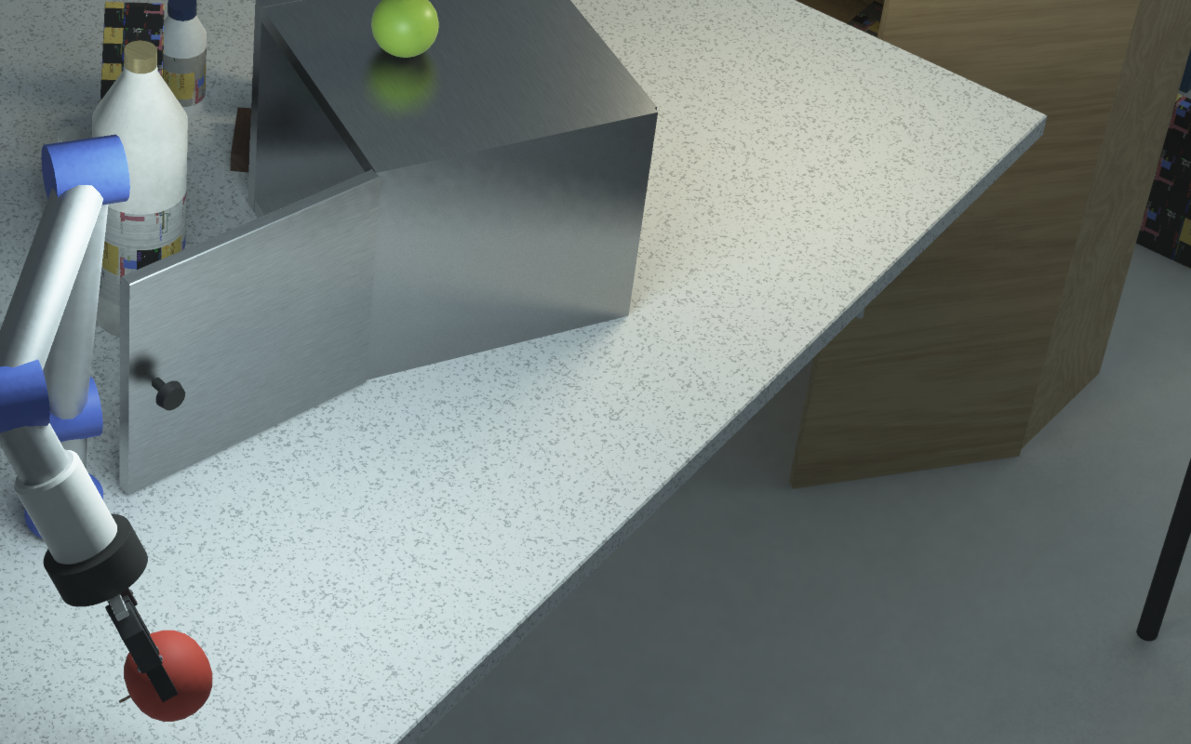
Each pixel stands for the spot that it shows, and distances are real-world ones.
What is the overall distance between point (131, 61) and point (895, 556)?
158.3 centimetres

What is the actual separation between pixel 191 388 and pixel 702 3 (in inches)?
38.63

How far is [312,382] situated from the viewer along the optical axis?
289.1 cm

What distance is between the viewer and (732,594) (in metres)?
3.952

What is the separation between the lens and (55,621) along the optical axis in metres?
2.674

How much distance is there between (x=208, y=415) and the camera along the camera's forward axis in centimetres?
281.2

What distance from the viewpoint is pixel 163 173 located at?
284.2 centimetres

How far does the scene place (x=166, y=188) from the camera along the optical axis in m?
2.856

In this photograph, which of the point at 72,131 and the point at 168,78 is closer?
the point at 72,131

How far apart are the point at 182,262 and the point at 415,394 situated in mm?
356

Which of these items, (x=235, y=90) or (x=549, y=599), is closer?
(x=549, y=599)

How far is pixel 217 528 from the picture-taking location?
2.781m

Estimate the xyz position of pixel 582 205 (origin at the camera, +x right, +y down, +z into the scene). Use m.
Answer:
(-0.013, -0.160, 2.937)

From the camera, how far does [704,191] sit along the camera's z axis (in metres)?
3.238

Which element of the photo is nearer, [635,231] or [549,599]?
[549,599]

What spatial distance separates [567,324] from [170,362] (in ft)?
1.526

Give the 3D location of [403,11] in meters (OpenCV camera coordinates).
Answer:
(-0.181, -0.340, 2.890)

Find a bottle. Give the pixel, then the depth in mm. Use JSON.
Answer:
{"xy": [185, 55], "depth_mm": 3186}
